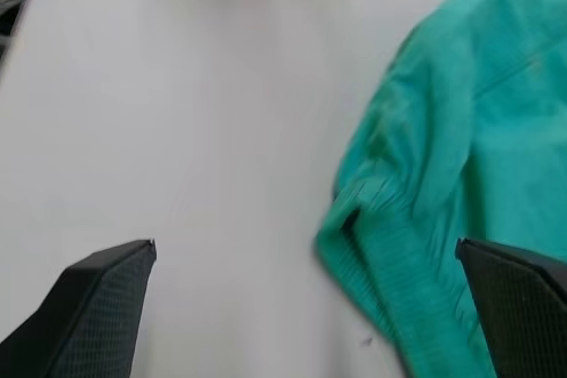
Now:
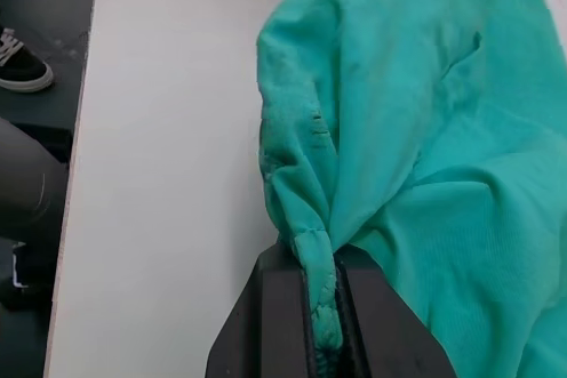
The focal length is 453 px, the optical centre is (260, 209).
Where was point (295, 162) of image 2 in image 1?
moved
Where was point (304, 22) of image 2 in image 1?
moved
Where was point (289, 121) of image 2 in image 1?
moved
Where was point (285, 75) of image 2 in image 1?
moved
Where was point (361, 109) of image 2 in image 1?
moved
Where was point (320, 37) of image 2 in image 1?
moved
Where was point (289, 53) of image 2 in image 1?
moved
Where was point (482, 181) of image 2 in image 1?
moved
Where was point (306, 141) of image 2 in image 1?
moved
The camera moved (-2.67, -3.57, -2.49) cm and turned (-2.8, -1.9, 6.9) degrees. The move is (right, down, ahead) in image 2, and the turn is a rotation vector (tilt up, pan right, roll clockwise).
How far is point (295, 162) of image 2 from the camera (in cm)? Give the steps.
Same point in image 1: it moved, so can't triangulate
Depth by eye: about 9.1 cm
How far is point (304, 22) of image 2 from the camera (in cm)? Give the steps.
Same point in image 1: it moved, so can't triangulate
Depth by eye: about 11.0 cm
